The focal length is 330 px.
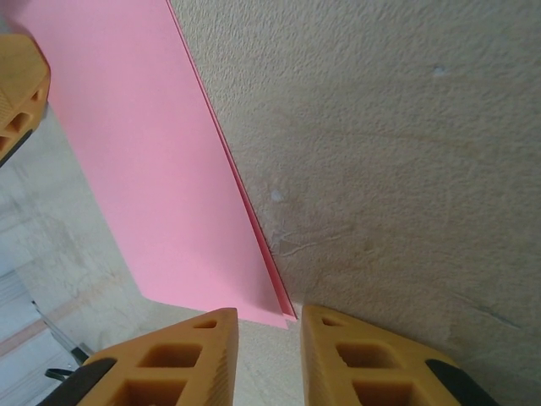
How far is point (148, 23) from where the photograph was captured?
0.268 feet

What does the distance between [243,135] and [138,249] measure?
0.10m

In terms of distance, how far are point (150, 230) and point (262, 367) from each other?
70 mm

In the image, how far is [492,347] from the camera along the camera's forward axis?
0.06m

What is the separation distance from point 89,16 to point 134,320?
18.0 centimetres

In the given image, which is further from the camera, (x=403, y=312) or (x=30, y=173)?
(x=30, y=173)

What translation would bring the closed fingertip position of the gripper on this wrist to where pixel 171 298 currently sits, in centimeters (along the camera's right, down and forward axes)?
(-4.6, 1.1, 6.1)

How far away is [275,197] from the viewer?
0.08m

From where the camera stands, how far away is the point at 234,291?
114 mm

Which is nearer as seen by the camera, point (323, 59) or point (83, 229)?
point (323, 59)

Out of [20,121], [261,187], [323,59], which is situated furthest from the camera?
[20,121]

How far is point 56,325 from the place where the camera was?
1.738 ft

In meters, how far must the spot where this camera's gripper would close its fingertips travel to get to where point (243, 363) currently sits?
0.06

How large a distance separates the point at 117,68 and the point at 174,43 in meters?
0.03

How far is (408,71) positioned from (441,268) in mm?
36

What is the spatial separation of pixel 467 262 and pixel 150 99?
0.290ft

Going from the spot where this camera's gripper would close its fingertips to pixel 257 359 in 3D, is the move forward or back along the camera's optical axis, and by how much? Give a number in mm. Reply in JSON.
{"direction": "forward", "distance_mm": 32}

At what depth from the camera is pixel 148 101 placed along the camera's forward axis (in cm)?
9.7

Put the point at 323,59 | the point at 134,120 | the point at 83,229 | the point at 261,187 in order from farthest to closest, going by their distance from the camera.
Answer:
the point at 83,229 > the point at 134,120 > the point at 261,187 > the point at 323,59

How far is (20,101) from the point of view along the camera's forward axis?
0.13 m

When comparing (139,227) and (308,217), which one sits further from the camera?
(139,227)

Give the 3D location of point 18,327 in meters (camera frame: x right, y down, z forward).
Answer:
(-0.464, 0.235, 0.611)

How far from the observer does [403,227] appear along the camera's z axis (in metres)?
0.06

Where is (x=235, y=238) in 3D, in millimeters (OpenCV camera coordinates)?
(-10, 11, 99)

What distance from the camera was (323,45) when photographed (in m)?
0.06

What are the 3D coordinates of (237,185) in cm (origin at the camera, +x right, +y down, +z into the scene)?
(-0.8, -0.4, 8.8)

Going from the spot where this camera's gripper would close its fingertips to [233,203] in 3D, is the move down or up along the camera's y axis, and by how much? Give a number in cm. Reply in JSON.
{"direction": "up", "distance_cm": 3.3}
